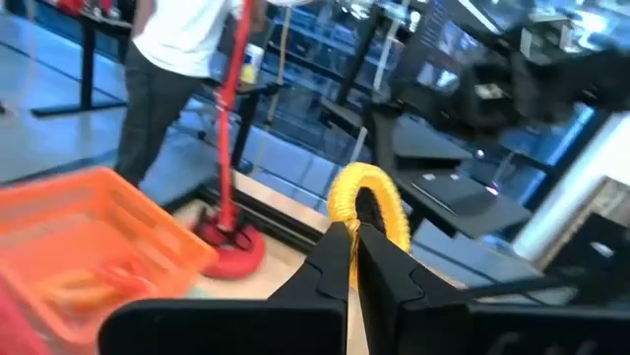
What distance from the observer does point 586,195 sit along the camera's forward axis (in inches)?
88.88

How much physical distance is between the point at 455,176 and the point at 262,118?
2213mm

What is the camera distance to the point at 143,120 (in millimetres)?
1369

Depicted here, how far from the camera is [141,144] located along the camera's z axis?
1.405 m

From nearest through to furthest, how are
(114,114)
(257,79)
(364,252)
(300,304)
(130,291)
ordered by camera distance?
(300,304) → (364,252) → (130,291) → (257,79) → (114,114)

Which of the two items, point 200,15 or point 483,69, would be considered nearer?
point 483,69

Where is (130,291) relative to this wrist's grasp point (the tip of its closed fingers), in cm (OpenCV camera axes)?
(-17.3, 7.7, 16.5)

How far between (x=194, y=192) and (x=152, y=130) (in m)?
0.953

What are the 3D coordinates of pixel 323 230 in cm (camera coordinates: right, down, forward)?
(1.2, 11.0, 70.8)

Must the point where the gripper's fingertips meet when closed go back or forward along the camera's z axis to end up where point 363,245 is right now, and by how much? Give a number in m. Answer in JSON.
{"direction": "back", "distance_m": 0.022}

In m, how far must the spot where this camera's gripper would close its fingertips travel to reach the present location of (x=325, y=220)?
0.645

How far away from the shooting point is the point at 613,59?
271mm

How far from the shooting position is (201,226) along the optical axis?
0.508 meters

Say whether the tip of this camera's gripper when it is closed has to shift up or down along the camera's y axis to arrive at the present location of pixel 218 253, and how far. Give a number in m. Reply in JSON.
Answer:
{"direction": "down", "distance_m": 0.098}

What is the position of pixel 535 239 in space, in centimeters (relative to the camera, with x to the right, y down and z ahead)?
(173.7, 46.7, 252.7)

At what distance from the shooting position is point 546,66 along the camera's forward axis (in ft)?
0.925

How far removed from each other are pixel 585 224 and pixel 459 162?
1749 millimetres

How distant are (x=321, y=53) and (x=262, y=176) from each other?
1252 millimetres

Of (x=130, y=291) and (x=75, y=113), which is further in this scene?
(x=75, y=113)

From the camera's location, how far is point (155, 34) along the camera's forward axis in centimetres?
121.2

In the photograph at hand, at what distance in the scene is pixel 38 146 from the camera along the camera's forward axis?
1.629 meters

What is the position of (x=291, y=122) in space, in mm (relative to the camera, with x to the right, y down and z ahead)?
(-244, -542, 2989)

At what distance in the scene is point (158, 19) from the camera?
3.902 feet

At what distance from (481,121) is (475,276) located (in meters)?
2.191

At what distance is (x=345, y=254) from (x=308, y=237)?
58.2 centimetres

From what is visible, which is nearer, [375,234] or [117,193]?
[375,234]

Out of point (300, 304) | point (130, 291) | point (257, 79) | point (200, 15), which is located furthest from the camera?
point (257, 79)
